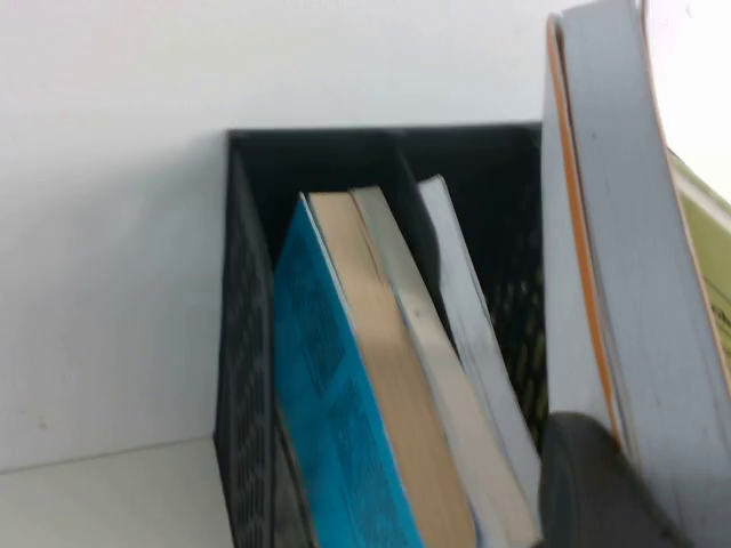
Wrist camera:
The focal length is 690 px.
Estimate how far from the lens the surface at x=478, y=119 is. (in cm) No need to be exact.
39 centimetres
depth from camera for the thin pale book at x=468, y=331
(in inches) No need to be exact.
13 inches
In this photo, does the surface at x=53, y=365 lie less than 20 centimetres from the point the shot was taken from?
no
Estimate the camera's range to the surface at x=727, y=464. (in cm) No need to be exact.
10 centimetres
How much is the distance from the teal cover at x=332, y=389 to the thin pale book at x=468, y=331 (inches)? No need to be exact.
3 inches
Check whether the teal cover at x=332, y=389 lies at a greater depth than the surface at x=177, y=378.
no
